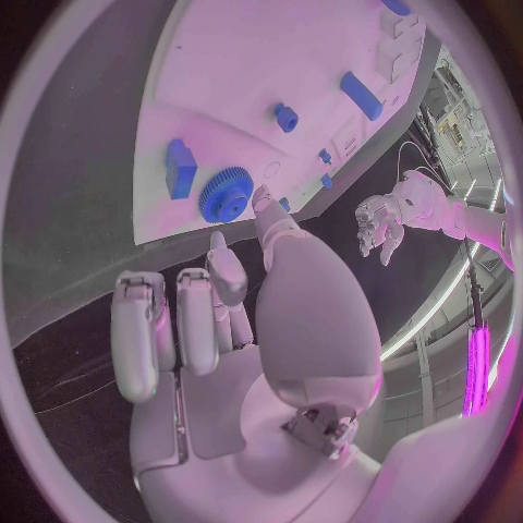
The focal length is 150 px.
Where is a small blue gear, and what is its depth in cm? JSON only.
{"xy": [228, 193], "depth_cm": 13.1}
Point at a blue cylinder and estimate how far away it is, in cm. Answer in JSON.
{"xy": [286, 117], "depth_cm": 7.7}
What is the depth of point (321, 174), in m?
0.28
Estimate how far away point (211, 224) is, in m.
0.19
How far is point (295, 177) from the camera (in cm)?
21.9
